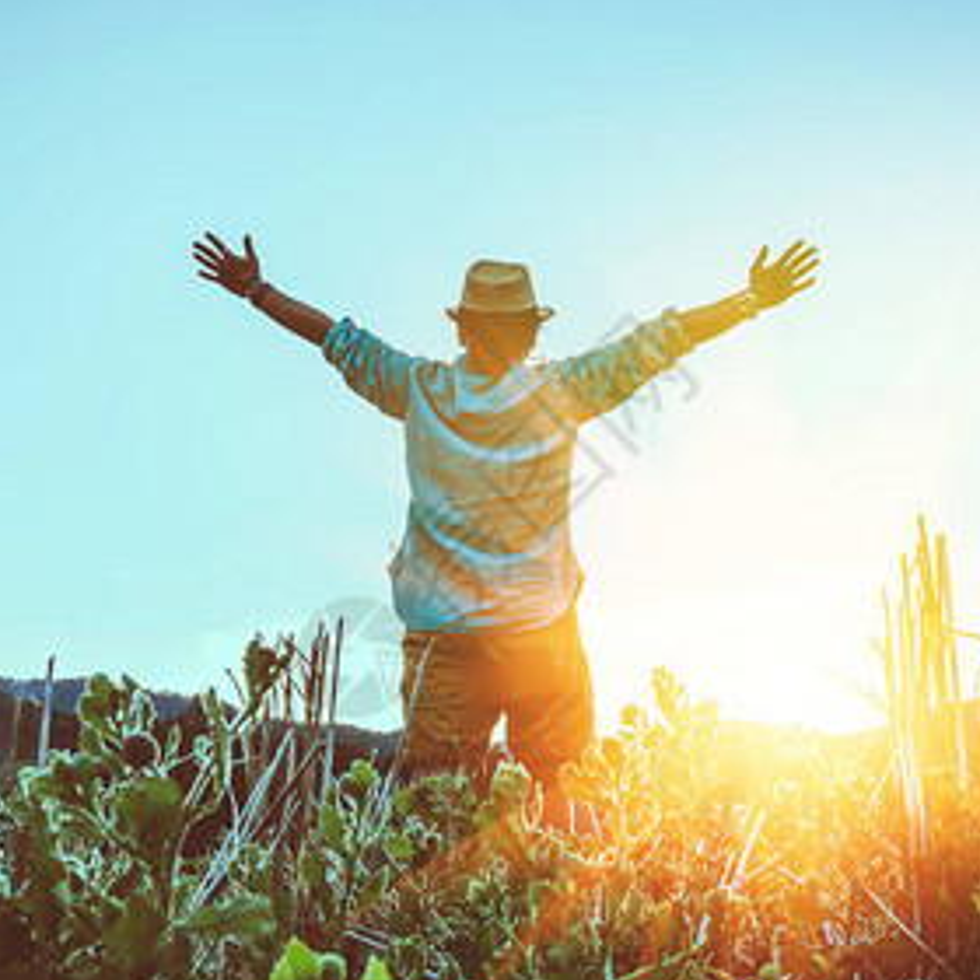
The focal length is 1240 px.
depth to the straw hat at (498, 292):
3358mm
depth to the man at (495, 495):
3081mm
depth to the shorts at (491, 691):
3014mm
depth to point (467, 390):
3177mm
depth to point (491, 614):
3007mm
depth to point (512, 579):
3016mm
